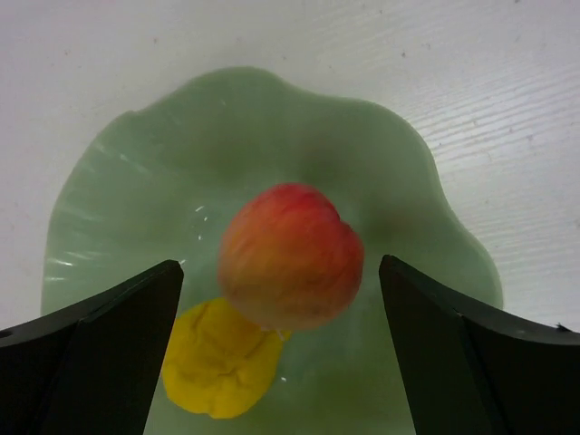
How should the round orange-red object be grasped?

Gently, around its sides.

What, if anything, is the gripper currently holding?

Nothing.

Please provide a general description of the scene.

A green dish with a wavy rim rests on a pale surface. It contains a round, orange-red object resembling a peach and a lumpy yellow object. Two dark gripper fingers extend into view from the lower left and lower right.

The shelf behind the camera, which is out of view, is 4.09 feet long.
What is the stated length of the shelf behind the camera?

The shelf is stated to be 4.09 feet long.

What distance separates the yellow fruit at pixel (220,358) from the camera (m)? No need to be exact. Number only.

0.19

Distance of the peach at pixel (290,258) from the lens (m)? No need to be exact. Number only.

0.14

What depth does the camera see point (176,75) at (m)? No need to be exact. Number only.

0.24

